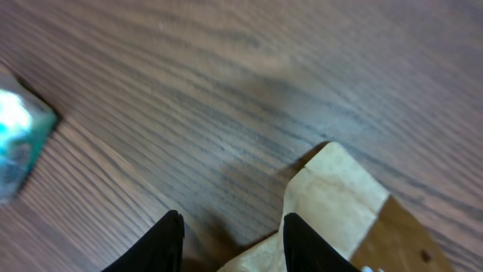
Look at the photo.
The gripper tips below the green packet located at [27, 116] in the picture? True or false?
true
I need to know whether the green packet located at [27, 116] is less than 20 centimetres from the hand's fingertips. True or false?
true
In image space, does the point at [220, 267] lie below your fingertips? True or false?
true
